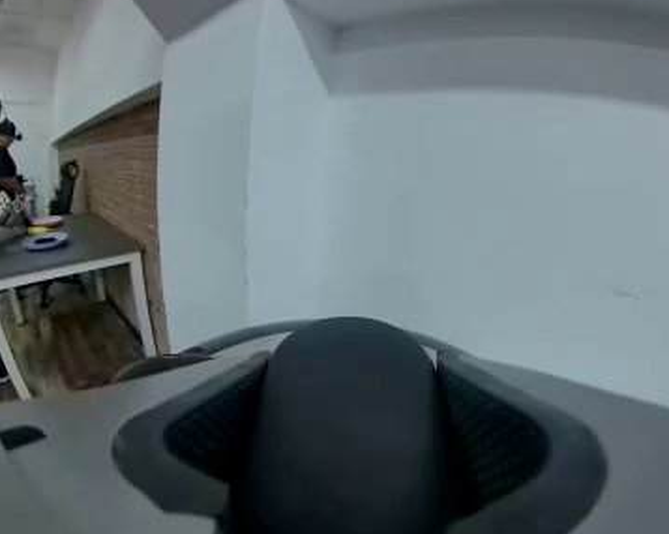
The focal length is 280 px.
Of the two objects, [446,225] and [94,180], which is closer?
[446,225]

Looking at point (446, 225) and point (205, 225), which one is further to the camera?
point (205, 225)

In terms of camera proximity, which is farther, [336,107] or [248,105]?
[336,107]

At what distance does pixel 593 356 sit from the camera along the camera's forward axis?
0.36 m

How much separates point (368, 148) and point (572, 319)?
1.507 ft

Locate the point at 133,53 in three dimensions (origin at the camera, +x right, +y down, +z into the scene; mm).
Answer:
(-788, -767, 766)

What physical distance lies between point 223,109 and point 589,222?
613mm

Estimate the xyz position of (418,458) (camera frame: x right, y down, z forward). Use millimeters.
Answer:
(26, 64, 85)

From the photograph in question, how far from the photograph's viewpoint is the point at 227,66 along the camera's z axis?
39.6 cm

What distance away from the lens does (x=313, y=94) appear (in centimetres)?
46.9

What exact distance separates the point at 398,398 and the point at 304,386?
0.03 meters

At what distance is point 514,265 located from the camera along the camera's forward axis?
401mm

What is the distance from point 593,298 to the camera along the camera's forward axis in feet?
1.12

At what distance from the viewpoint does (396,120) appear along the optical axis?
44.3 centimetres

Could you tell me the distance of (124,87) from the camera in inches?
33.29

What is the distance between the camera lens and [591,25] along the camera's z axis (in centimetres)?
21.9

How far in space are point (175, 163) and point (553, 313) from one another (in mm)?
786

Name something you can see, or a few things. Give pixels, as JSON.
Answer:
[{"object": "dark table", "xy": [70, 250]}]
